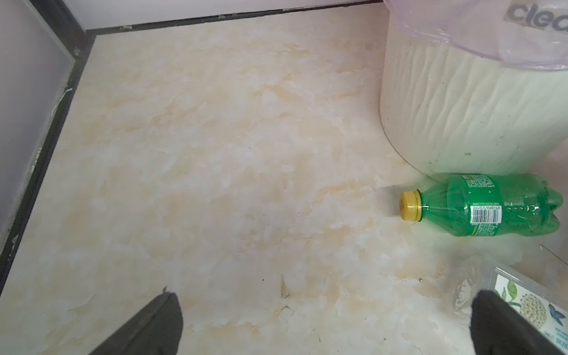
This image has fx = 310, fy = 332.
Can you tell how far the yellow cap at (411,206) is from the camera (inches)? Looks like 12.4 inches.
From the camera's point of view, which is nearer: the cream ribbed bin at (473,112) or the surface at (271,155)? The cream ribbed bin at (473,112) is in front.
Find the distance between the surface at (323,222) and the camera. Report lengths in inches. It's 14.4 inches away.
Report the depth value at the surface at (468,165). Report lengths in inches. I'd say 12.4 inches.
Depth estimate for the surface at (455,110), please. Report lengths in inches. Looks like 10.4 inches.
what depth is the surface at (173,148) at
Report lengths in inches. Approximately 17.3 inches.
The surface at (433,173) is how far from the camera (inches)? Estimated at 14.2 inches.
